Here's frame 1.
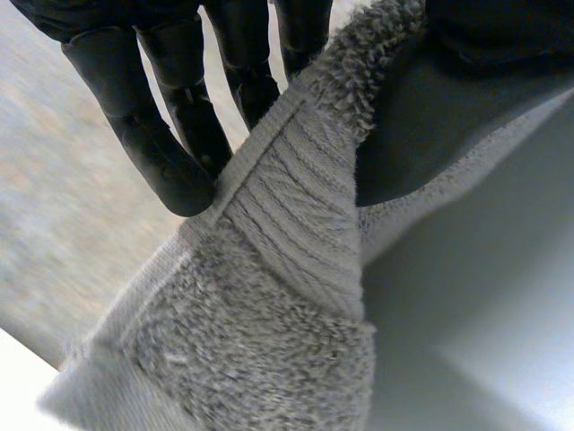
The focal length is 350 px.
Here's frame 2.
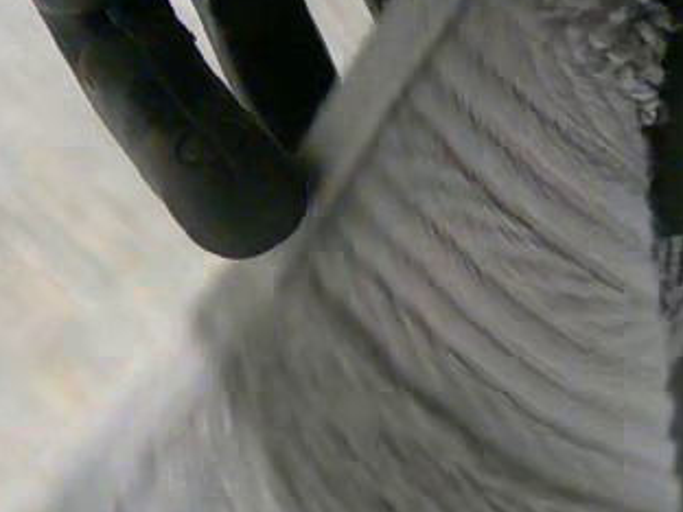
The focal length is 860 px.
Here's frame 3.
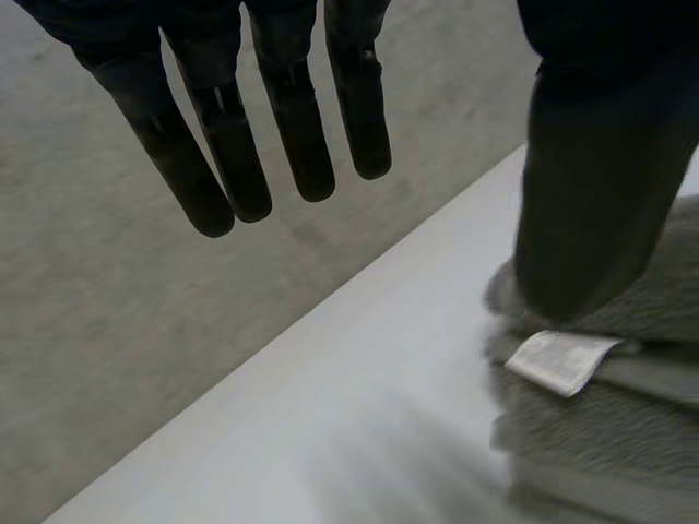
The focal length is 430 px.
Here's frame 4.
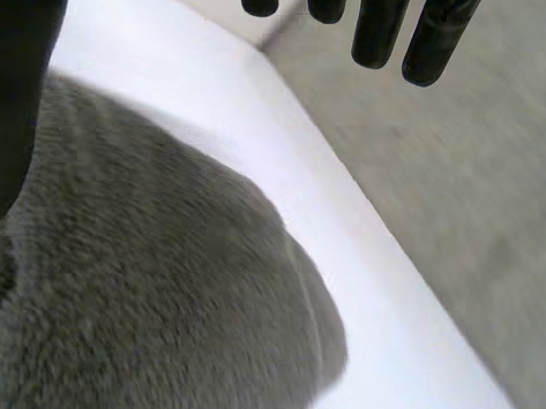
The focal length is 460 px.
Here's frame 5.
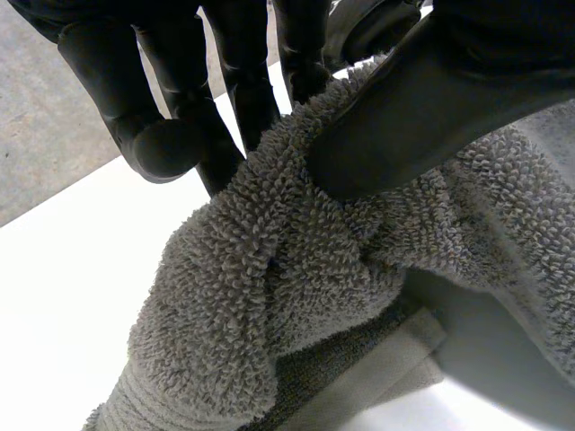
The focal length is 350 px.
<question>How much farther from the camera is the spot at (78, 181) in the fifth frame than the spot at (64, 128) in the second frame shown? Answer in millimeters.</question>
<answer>98 millimeters</answer>
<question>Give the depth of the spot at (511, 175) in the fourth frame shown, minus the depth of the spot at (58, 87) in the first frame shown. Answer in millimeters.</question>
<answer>105 millimeters</answer>
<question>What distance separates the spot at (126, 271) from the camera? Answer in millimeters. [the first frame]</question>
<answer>571 millimeters</answer>
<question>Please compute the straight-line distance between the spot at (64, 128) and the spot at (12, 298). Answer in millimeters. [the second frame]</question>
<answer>115 millimeters</answer>
